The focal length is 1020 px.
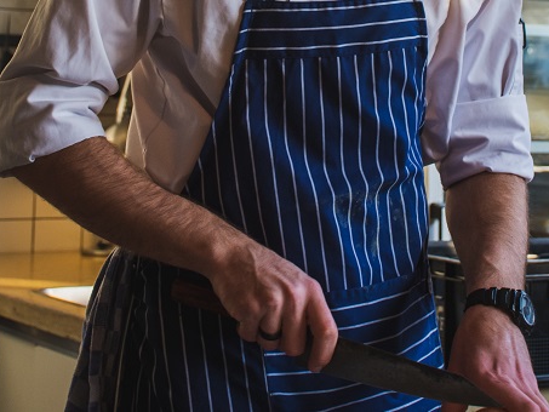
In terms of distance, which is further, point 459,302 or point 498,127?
point 459,302

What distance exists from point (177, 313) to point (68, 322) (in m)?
0.89

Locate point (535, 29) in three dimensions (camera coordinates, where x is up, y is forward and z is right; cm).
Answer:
(48, 277, 72)

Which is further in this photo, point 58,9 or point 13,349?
point 13,349

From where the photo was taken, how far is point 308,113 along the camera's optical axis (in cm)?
95

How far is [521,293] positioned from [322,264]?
0.20m

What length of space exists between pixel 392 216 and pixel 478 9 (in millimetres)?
263

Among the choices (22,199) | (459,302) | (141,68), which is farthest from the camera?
(22,199)

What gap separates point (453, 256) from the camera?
171 centimetres

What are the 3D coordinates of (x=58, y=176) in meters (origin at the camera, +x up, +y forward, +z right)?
(0.03, 0.88, -0.18)

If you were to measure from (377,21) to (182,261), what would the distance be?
310 mm

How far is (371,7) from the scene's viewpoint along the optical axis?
38.6 inches

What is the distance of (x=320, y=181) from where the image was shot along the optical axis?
94 centimetres

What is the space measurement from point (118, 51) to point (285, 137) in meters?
0.17

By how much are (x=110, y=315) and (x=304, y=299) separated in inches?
11.6

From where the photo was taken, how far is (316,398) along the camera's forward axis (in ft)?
3.12

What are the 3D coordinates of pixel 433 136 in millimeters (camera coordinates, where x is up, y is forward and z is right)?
(77, 1125, 176)

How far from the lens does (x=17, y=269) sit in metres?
2.43

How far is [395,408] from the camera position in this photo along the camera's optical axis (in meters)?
1.00

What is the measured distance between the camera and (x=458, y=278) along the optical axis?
1426mm

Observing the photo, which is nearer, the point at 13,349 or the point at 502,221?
the point at 502,221

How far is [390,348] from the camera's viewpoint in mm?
998

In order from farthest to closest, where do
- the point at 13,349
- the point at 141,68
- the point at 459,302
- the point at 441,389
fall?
the point at 13,349
the point at 459,302
the point at 141,68
the point at 441,389
